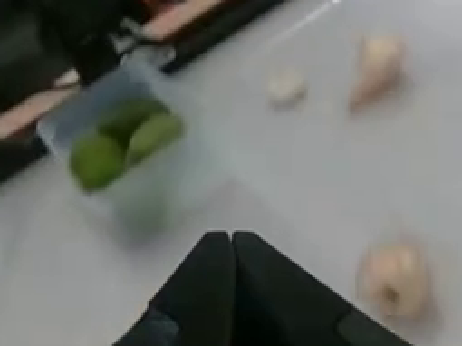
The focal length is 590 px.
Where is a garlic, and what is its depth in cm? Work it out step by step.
Position in the image: (392, 272)
Opposite edges: (359, 281), (428, 281)
Span in pixels = 428 - 359 = 69 px
Real span ≈ 3.6 cm
Depth = focal length · real span / span in pixels = 590 · 3.6 / 69 = 30.8 cm
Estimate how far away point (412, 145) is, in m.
0.444
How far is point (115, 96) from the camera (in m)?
0.603
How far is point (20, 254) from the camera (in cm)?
54.2
